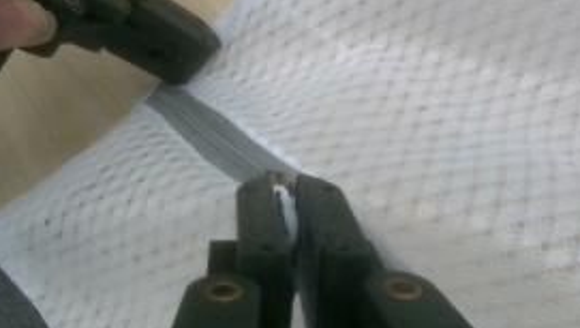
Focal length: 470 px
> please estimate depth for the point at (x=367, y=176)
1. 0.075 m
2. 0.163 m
2
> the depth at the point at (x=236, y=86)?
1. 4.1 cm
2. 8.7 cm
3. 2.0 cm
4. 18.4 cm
4
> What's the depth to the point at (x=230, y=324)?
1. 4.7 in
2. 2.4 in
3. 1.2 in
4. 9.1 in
2
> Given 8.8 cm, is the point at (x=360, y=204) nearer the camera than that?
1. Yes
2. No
2
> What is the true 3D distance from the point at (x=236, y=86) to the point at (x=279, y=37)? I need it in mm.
25 mm
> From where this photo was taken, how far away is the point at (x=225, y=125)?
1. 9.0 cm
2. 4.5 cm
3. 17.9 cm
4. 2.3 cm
3
